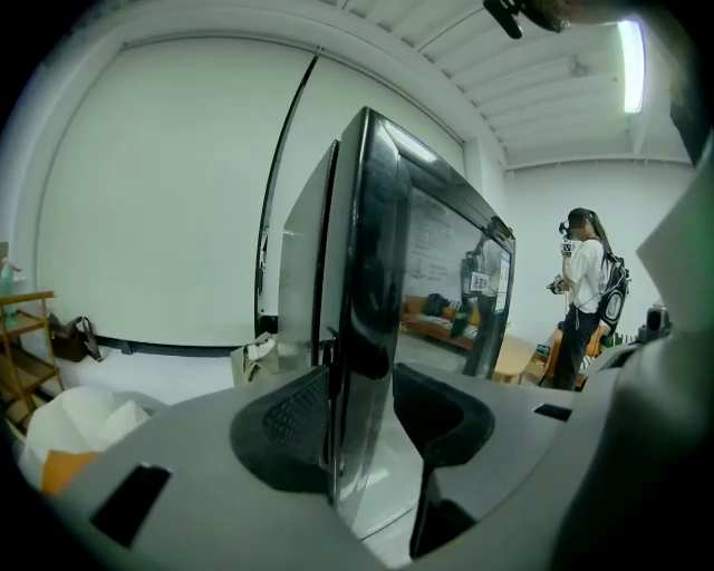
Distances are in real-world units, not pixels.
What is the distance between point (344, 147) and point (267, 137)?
97.0cm

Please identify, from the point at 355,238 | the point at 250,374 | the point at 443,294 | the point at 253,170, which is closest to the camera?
the point at 355,238

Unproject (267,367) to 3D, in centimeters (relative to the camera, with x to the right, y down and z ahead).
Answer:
(-39.1, 35.5, 62.5)

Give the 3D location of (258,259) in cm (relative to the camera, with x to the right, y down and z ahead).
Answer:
(-49.4, -12.4, 75.2)

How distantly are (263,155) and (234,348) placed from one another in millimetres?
999

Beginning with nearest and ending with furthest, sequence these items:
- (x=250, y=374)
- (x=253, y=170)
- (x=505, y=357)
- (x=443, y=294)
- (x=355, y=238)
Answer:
(x=355, y=238) → (x=443, y=294) → (x=250, y=374) → (x=253, y=170) → (x=505, y=357)

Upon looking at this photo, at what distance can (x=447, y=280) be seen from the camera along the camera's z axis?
0.131 m

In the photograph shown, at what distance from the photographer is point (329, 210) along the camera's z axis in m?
0.110

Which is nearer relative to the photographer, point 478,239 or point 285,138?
point 478,239

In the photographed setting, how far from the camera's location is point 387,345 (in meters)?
0.100

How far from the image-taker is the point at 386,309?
99 mm

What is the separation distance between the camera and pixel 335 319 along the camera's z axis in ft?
0.311

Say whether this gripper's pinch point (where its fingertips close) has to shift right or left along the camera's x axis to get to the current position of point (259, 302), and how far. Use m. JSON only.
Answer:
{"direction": "left", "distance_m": 0.517}

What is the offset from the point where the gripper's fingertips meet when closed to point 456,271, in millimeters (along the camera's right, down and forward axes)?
(77, -65, 25)

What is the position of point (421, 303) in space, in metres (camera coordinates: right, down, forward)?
(0.046, 0.015, 0.121)

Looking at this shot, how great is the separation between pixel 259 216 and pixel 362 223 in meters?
0.838

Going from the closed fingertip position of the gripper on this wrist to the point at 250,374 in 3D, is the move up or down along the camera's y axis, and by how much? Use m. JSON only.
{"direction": "down", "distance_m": 0.314}

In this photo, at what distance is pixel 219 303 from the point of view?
670 millimetres

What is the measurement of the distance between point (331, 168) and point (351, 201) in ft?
0.151

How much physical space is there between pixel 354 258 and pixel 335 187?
0.177ft

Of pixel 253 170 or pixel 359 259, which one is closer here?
pixel 359 259

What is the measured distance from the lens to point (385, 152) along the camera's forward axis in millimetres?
91

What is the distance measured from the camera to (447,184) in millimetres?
118

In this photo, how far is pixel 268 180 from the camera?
70.0 cm

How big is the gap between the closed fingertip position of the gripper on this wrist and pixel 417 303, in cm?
5.3

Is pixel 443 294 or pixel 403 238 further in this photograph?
pixel 443 294
